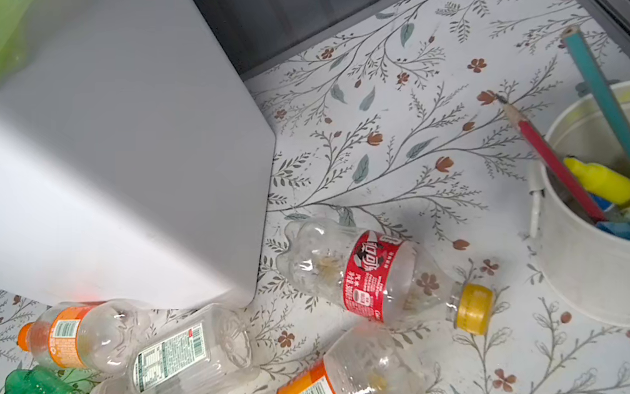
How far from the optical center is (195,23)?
1.123 ft

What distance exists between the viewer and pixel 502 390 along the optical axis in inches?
11.70

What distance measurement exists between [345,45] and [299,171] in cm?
16.8

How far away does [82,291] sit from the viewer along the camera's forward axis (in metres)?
0.383

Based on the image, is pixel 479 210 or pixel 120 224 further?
pixel 479 210

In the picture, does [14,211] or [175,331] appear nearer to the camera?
[14,211]

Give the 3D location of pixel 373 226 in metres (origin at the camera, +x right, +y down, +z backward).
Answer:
(0.050, 0.025, -0.389)

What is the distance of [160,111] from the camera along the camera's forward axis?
0.286 meters

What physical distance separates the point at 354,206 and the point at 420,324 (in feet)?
0.391

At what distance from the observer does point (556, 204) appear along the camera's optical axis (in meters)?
0.227

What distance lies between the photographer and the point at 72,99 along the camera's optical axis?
0.707ft

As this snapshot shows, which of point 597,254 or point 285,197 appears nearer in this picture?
point 597,254

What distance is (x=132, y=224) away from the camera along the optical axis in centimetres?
25.8

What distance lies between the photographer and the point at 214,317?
0.330 metres

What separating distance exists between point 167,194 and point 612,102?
0.845 feet

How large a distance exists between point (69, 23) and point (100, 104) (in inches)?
1.69

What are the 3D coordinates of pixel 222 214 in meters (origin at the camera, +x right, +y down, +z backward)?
(-0.081, 0.014, -0.352)

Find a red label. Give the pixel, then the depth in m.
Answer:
(378,272), 0.301 m
